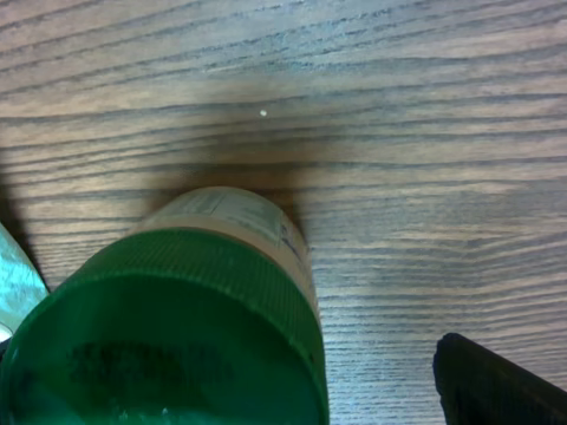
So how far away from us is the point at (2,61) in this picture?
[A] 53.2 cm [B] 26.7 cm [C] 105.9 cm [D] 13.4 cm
[D]
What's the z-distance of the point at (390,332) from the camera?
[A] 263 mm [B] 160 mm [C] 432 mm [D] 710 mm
[B]
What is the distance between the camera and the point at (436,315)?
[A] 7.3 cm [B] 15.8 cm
[B]
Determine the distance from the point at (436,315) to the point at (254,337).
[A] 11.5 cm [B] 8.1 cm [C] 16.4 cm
[A]
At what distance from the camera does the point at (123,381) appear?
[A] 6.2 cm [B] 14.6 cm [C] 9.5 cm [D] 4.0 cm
[A]
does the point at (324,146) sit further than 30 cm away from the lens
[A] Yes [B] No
[B]
